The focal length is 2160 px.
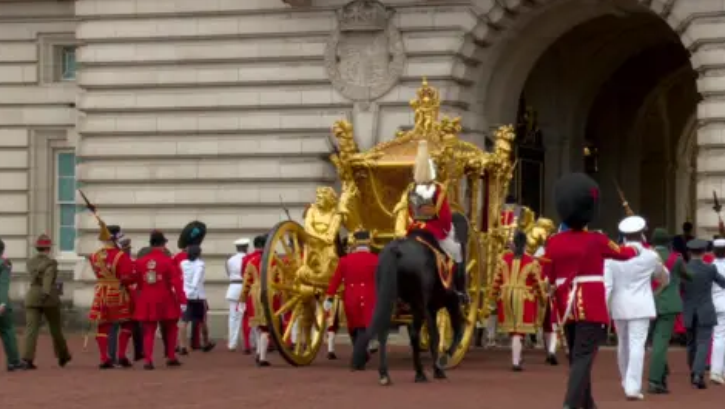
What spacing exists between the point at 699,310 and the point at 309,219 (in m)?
4.77

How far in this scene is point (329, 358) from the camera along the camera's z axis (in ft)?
82.0

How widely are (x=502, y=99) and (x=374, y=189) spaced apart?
7.17 meters

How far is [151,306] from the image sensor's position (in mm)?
23379

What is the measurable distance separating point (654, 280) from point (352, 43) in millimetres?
11849

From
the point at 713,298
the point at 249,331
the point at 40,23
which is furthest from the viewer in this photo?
the point at 40,23

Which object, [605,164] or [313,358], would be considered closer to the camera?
[313,358]

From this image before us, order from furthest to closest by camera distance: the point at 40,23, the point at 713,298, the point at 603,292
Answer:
the point at 40,23 > the point at 713,298 > the point at 603,292

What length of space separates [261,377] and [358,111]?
9222mm

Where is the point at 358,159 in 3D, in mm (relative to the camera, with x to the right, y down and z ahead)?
(-43, -504, 24314)

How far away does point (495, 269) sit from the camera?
2489 cm

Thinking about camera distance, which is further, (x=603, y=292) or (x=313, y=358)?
(x=313, y=358)

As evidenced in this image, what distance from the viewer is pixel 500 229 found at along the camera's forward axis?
25.2 metres

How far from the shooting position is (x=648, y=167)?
4287 centimetres

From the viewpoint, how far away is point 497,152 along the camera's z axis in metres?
25.4

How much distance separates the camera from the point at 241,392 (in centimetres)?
1968

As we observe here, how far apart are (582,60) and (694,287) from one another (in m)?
14.6

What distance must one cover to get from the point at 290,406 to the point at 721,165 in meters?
12.0

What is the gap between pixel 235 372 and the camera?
22.6 m

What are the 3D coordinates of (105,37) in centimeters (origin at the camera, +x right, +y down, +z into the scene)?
(-379, -246, 3190)

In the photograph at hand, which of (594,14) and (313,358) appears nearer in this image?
(313,358)

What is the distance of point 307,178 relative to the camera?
1212 inches

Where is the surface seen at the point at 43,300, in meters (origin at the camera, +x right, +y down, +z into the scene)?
(-3.49, 1.05, 23.69)
